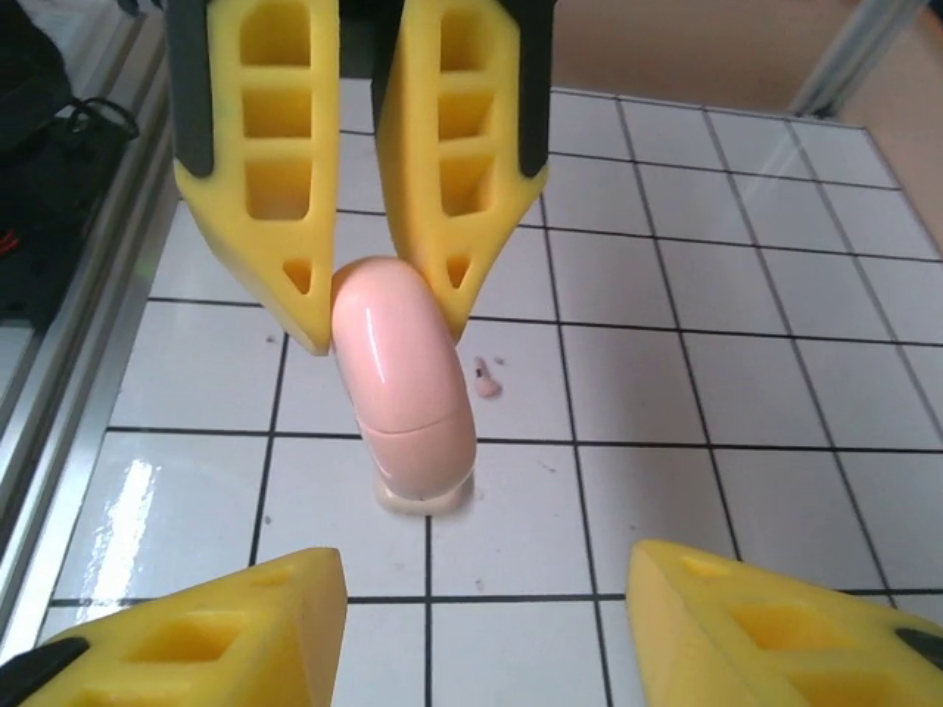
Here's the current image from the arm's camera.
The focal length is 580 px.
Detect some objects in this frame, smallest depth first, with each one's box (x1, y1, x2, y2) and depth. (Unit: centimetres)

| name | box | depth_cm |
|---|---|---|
| small pink object | [332, 258, 476, 514] | 9.6 |
| small pink object | [474, 356, 502, 399] | 40.2 |

